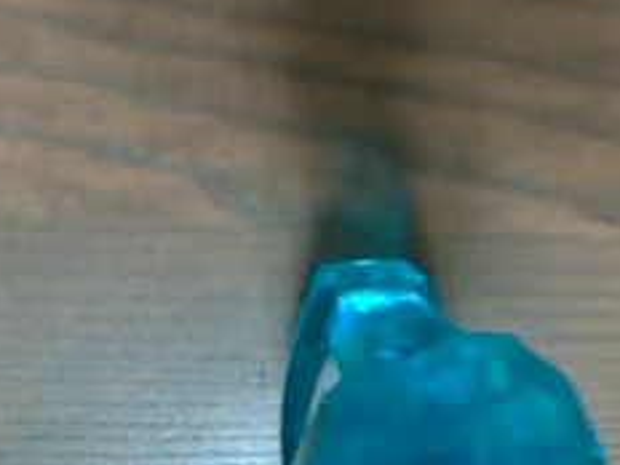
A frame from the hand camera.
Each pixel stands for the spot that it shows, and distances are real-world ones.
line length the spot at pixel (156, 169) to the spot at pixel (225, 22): 3.7 centimetres.
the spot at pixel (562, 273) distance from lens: 21.2 centimetres.
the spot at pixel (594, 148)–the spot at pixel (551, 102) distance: 1.6 centimetres.
